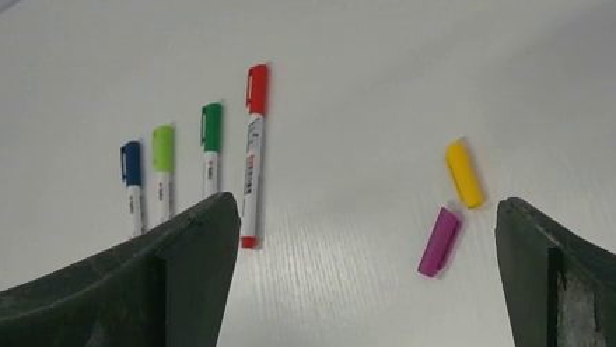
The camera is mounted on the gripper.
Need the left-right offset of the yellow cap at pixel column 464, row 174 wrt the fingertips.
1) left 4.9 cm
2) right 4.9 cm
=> 2)
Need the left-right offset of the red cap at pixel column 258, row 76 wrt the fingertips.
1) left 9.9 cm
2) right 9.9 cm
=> 1)
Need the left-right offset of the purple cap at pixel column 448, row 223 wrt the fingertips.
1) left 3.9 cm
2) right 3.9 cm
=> 2)
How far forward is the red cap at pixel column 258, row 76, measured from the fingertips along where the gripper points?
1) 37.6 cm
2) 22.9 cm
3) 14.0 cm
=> 2)
